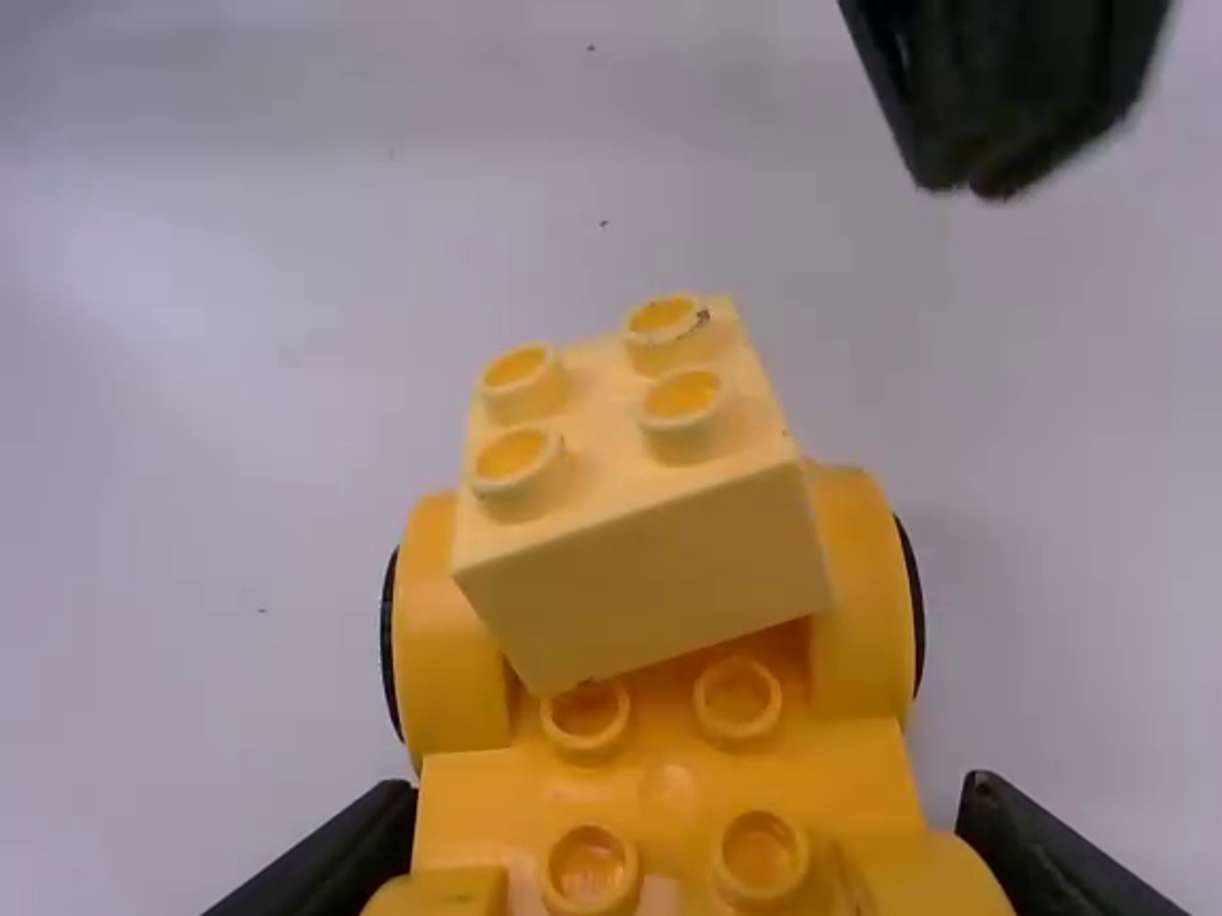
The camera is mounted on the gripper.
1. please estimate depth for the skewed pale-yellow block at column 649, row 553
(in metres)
0.076
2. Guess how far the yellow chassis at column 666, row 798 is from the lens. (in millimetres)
84
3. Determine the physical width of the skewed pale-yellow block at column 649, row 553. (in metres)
0.032
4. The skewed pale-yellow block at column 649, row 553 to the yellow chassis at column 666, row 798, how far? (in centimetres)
2.7
